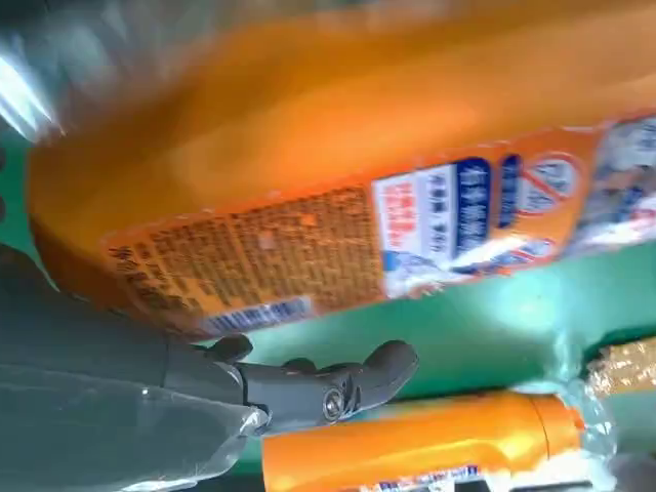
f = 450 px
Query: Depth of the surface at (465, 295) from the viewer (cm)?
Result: 26.9 centimeters
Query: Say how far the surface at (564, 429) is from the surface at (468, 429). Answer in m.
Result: 0.080 meters
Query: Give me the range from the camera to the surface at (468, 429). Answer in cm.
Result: 36.0 centimeters
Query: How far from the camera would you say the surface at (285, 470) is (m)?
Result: 0.367 meters
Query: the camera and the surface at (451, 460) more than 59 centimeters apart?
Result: No
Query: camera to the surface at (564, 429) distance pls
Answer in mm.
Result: 368 millimeters
